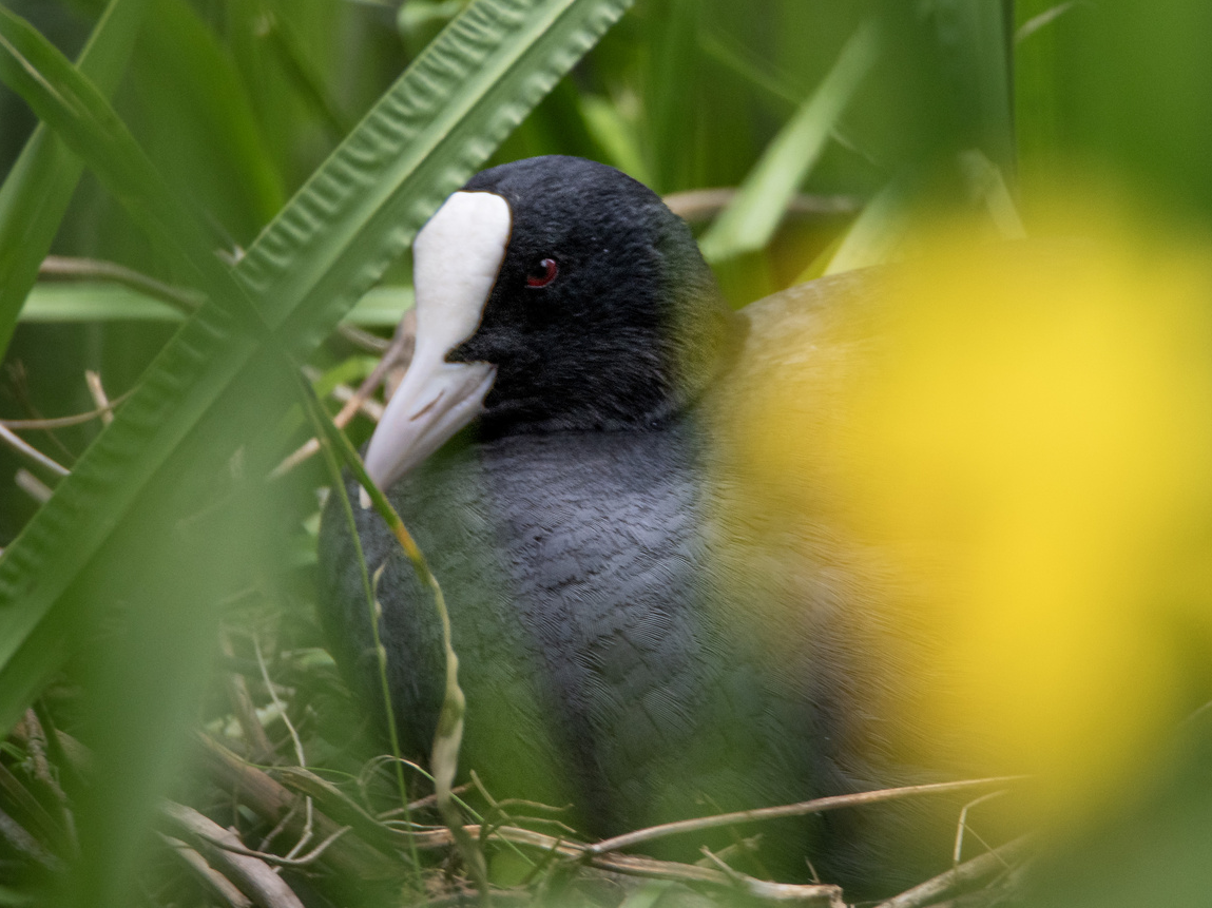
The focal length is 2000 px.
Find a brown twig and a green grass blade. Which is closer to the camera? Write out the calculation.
Brown twig: at (784, 811), depth ≈ 31.6 cm
Green grass blade: at (164, 311), depth ≈ 41.1 cm
Compare the depths: 31.6 < 41.1
Closer to the camera: brown twig
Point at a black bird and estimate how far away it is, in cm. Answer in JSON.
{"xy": [618, 524], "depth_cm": 34.6}
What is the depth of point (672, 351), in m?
0.383
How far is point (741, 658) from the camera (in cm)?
32.6
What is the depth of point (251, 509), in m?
0.216
